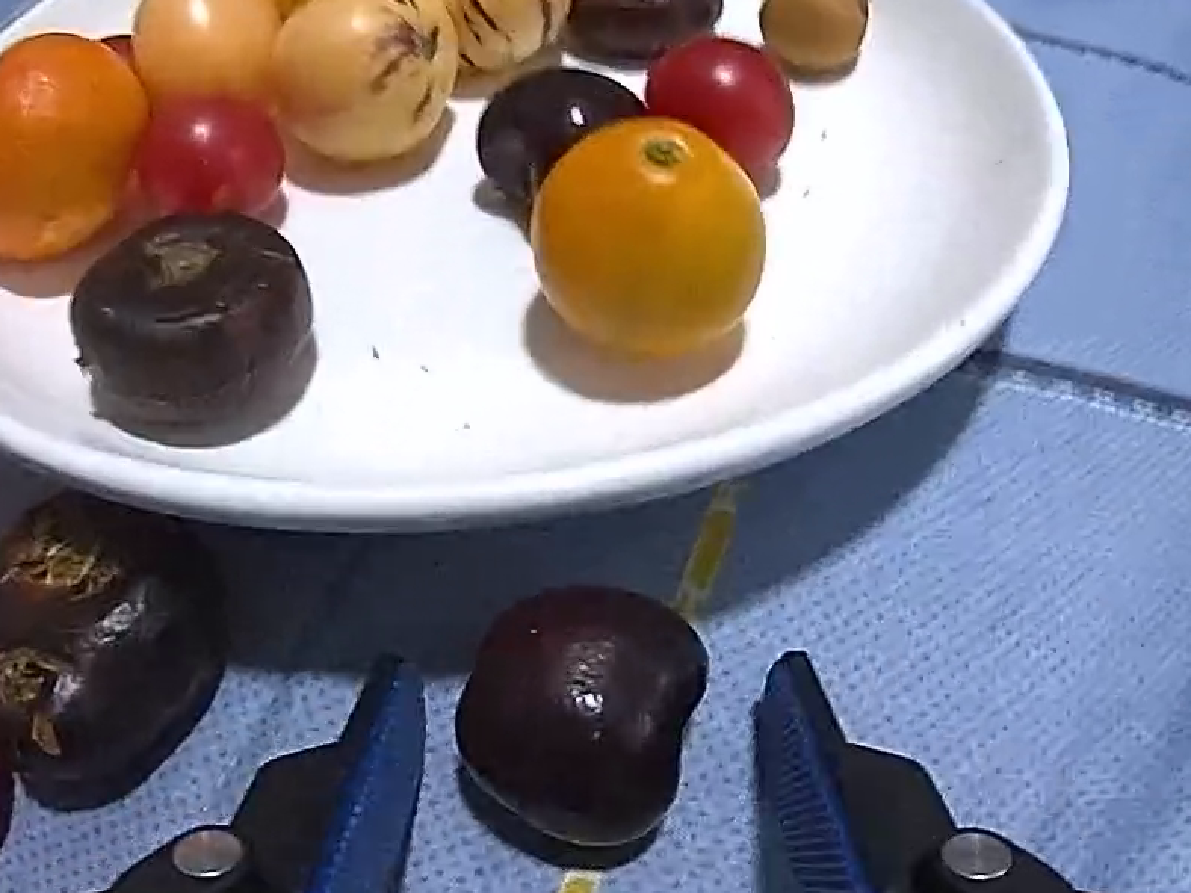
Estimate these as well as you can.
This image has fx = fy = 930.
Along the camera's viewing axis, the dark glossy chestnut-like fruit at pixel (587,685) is 105 mm out.
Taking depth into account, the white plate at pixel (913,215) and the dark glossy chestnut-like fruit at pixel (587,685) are 120 mm apart.
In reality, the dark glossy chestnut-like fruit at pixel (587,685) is 27 mm wide.
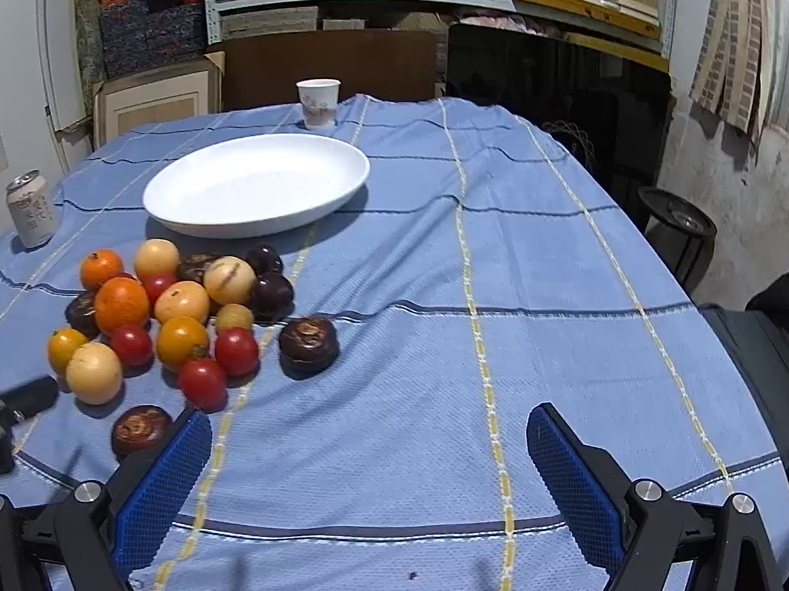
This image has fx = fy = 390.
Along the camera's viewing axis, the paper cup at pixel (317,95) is 586 mm out.
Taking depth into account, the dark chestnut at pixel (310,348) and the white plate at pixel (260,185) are 282 mm apart.
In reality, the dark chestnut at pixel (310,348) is 36 mm wide.
